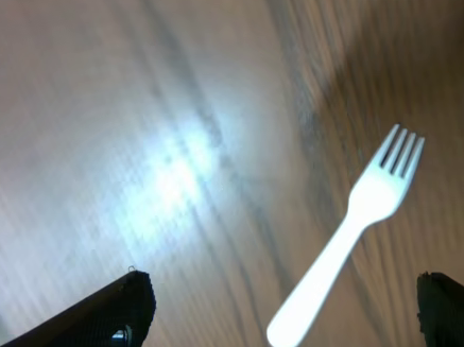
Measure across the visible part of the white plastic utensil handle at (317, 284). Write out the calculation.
Actual span: about 1.9 cm
Edges: (303, 275), (328, 292)
Span in the image = sqrt((328 - 303)^2 + (292 - 275)^2) = 30 px
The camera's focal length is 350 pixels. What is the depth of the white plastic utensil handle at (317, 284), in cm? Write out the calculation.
Depth = focal length * actual span / span in the image = 350 * 1.9 / 30 = 22.2 cm
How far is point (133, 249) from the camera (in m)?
0.22
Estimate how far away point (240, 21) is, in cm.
17.4
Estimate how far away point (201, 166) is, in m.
0.20
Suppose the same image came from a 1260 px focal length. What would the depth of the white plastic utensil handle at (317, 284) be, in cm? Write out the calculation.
Depth = focal length * actual span / span in the image = 1260 * 1.9 / 30 = 79.8 cm
